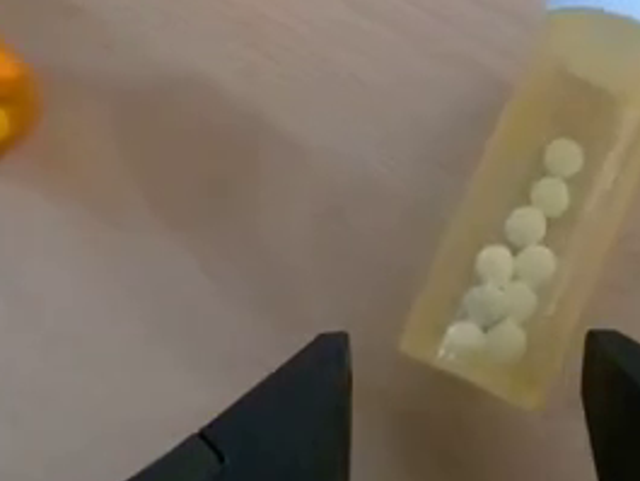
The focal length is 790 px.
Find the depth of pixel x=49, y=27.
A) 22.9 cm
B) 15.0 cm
B
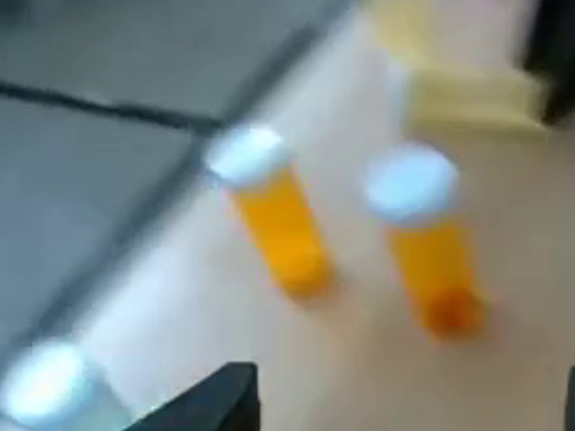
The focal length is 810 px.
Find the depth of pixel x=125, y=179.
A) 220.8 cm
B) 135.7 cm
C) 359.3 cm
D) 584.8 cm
A
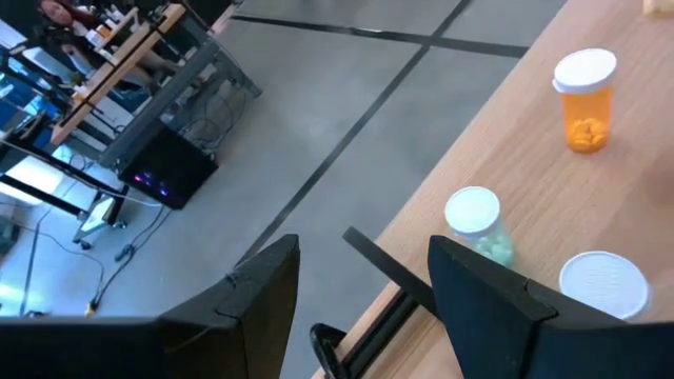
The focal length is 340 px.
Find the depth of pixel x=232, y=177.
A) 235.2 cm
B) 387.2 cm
A
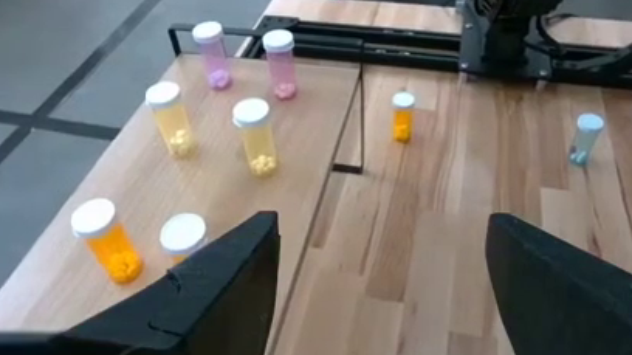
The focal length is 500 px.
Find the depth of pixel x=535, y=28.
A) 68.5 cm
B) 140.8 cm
A
